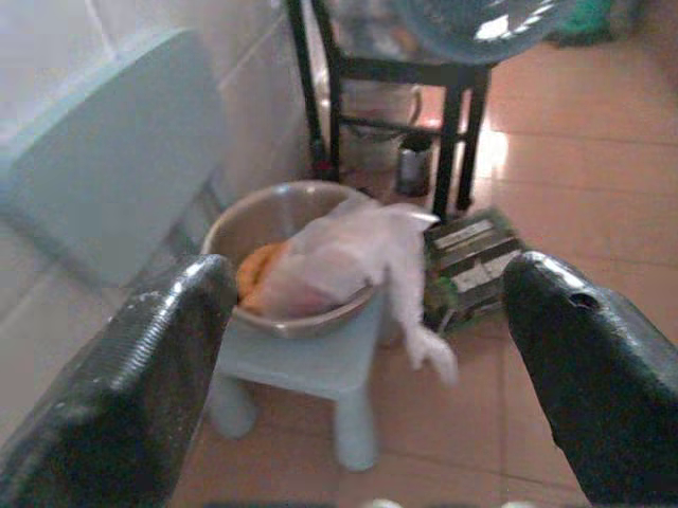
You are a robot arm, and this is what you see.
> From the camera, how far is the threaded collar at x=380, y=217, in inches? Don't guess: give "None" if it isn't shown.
None
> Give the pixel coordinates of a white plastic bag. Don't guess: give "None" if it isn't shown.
x=339, y=249
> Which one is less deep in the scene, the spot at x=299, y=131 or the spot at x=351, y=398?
the spot at x=351, y=398
